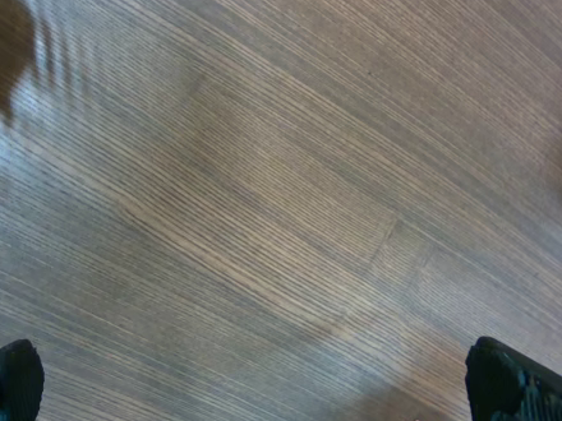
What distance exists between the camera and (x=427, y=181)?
0.309 m

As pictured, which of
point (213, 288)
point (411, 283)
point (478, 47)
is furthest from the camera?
point (478, 47)

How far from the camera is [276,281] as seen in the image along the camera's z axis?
0.887 ft

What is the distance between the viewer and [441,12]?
318 mm

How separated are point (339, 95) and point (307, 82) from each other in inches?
0.96

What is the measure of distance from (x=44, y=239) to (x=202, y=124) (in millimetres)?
115

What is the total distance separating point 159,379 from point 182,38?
21.0cm

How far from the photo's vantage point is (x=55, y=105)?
0.232 meters

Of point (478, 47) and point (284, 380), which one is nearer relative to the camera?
point (284, 380)

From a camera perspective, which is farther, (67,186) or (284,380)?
(284,380)

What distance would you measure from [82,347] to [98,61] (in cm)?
16.8

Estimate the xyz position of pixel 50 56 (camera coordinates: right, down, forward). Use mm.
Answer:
(-133, -89, 232)

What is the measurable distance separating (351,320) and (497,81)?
21.8 cm

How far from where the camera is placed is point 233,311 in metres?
0.261

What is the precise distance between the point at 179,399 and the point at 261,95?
19.9cm

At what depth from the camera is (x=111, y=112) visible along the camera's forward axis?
242mm

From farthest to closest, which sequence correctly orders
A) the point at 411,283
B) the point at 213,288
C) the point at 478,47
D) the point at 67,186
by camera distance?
the point at 478,47, the point at 411,283, the point at 213,288, the point at 67,186

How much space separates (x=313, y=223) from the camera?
0.280 meters

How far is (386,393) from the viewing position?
0.293 meters

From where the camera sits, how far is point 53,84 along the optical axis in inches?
9.13

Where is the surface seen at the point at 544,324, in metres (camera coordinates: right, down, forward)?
(0.210, 0.092, 0.340)

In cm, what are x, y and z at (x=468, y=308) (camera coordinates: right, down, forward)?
(14.0, 7.3, 31.7)

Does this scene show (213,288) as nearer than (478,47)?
Yes
